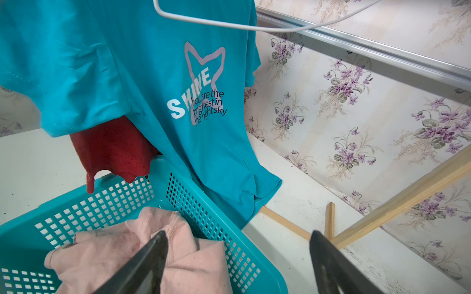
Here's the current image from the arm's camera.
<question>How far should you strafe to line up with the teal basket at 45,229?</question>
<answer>For the teal basket at 45,229: 0.299 m left.</answer>
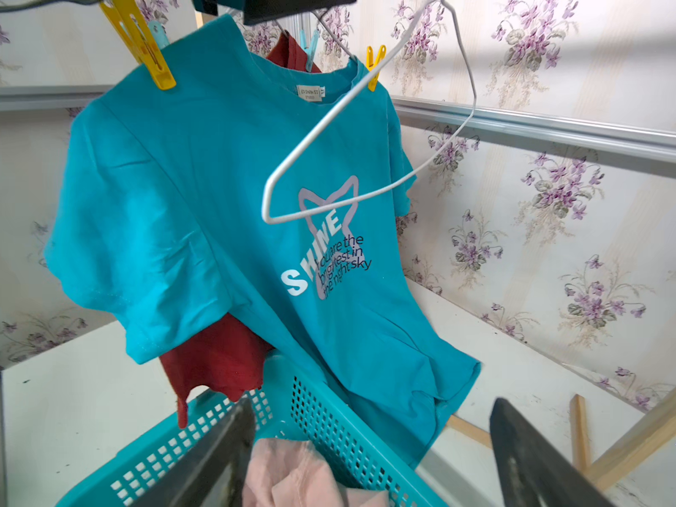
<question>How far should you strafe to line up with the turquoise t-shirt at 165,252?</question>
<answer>For the turquoise t-shirt at 165,252: 0.160 m left.</answer>
